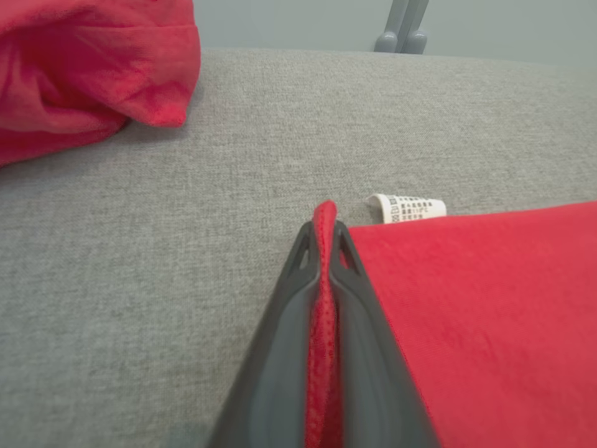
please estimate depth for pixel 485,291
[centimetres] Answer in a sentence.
From where the picture was taken, pixel 485,291 is about 10.4 cm away.
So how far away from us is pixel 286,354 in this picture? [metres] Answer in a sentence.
The distance from the camera to pixel 286,354 is 0.063 m.
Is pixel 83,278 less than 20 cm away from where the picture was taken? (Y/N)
Y
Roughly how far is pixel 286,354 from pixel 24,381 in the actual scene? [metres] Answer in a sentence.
Measured in 3D, the distance from pixel 286,354 to pixel 24,381 is 0.075 m.
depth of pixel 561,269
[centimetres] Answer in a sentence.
Pixel 561,269 lies at roughly 11.0 cm from the camera.
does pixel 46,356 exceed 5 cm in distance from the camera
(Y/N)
Y
